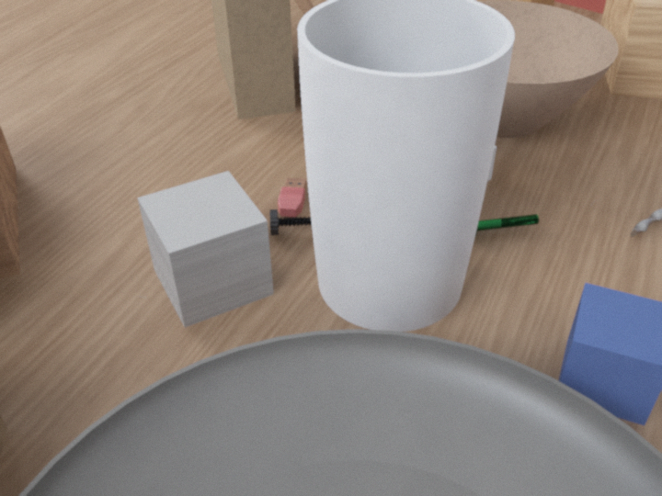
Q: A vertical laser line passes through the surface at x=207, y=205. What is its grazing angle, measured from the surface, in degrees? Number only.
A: 90
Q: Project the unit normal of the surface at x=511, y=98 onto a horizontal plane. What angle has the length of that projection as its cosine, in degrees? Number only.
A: 27
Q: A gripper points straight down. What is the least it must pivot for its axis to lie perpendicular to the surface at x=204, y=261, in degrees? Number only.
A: 90
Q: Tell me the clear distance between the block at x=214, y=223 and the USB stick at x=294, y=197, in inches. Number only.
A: 1.2
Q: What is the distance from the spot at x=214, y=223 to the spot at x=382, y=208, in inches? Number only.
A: 3.4
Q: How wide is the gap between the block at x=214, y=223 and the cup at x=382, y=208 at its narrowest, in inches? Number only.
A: 0.8
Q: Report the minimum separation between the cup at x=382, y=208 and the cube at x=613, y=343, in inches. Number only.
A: 2.1
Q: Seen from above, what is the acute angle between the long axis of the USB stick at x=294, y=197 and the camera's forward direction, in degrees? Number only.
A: 7
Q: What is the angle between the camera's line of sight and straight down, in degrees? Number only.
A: 50
